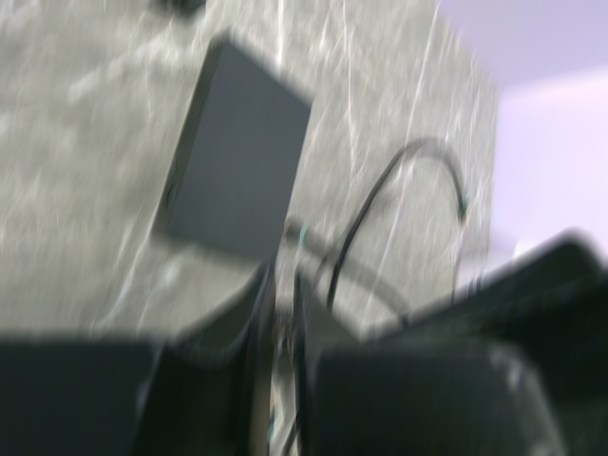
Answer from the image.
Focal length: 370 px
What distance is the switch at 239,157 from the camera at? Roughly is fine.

About 283 millimetres from the camera.

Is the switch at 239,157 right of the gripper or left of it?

Looks like left.

